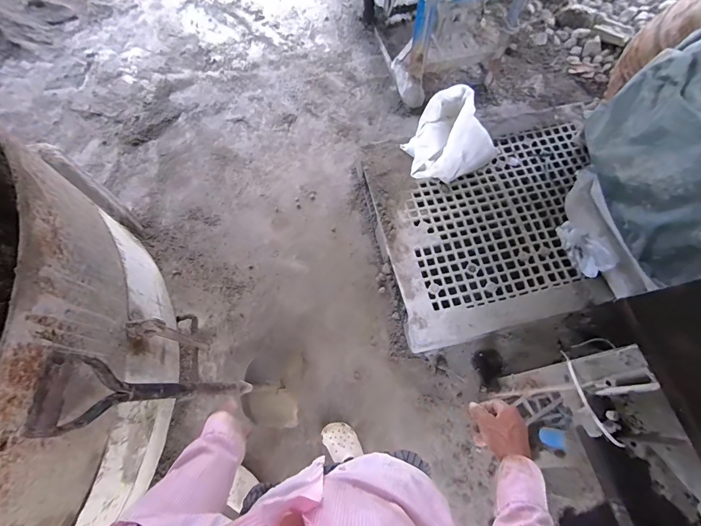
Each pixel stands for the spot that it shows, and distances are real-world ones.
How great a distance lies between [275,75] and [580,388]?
2.25 metres

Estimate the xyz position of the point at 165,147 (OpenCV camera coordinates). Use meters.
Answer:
(-1.035, -0.646, 1.953)

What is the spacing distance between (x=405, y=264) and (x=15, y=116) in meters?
2.44

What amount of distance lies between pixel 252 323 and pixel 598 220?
4.973ft

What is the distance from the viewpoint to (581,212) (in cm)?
147.5

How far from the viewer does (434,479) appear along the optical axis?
1329 millimetres

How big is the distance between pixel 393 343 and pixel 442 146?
2.693ft

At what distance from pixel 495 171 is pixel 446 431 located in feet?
3.88

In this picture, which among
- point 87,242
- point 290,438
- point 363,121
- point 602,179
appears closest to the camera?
point 87,242

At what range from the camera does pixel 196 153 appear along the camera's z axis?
192.6 cm

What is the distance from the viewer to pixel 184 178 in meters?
1.87

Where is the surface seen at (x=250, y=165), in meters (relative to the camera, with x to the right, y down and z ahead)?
(-0.539, -0.523, 1.876)

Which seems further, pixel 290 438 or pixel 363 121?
pixel 363 121

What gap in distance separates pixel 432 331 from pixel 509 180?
82.6 cm

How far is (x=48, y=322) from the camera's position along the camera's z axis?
1.780 ft

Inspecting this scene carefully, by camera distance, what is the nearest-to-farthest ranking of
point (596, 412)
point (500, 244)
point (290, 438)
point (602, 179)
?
point (596, 412), point (602, 179), point (290, 438), point (500, 244)

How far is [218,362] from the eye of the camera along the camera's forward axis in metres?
1.44

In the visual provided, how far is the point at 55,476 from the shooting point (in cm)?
55.2

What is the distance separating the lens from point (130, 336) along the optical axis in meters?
0.75

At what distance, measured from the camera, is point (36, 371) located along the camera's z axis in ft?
1.68

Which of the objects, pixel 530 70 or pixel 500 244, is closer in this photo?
pixel 500 244

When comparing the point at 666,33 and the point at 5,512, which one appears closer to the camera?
the point at 5,512

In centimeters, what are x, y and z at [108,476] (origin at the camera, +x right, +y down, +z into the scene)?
(-46.3, 40.8, 66.9)
